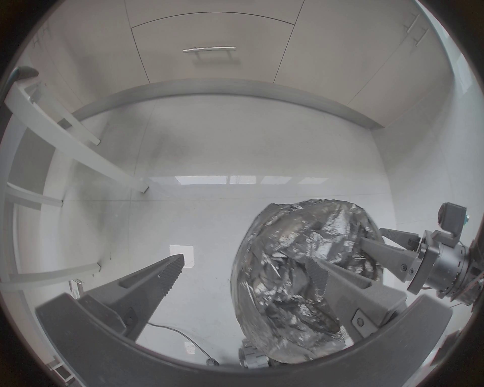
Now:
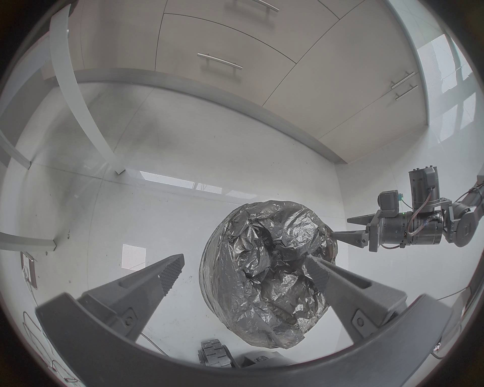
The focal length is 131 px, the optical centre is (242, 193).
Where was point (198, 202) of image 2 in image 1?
[226, 204]
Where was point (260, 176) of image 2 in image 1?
[289, 161]
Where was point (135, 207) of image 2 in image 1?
[166, 220]
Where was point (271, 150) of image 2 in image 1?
[296, 129]
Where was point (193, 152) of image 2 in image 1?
[211, 152]
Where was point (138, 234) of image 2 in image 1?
[173, 245]
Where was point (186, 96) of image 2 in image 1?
[191, 96]
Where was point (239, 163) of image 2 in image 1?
[263, 152]
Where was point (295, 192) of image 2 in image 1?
[332, 172]
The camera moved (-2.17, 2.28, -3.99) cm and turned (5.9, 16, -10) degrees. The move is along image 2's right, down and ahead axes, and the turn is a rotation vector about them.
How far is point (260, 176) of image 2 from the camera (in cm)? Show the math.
Same point in image 1: (289, 161)
Lens distortion: small
Corrected for the turn = (289, 161) rotated by (-5.9, -16, 10) degrees = (254, 181)
Disparity in x = 254 − 260 = -6 px, too small to triangulate
Estimated depth ≈ 52.1 cm
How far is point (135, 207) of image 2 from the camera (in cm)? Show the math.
Same point in image 1: (166, 220)
Lens distortion: too large to triangulate
Estimated depth ≈ 29.6 cm
